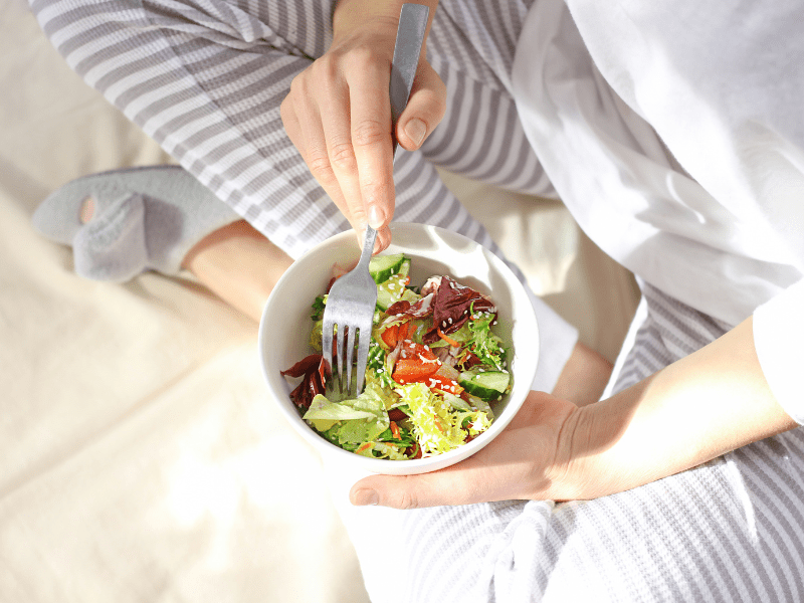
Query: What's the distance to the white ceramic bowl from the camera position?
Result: 0.449 m.
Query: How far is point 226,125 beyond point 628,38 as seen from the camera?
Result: Estimated 0.109 m.
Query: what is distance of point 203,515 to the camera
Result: 0.599 m, roughly.
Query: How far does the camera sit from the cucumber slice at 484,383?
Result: Its depth is about 0.408 m.
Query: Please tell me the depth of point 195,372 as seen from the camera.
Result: Point 195,372 sits about 0.653 m away.
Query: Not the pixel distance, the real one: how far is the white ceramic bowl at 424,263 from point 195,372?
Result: It comes to 0.289 m.
